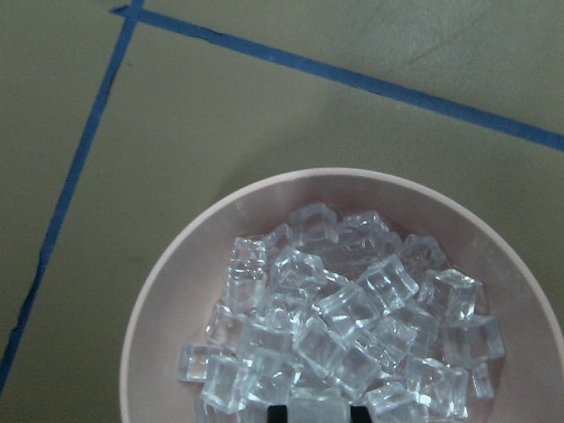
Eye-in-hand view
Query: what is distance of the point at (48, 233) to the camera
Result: 31.0 cm.
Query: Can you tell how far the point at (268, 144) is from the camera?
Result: 29.3 cm.
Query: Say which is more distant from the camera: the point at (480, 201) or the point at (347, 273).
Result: The point at (480, 201).
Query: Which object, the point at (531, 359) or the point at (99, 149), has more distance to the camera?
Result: The point at (99, 149).
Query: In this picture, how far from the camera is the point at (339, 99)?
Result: 28.8 cm.
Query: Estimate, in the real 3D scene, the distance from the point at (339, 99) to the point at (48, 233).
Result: 24.0 cm.
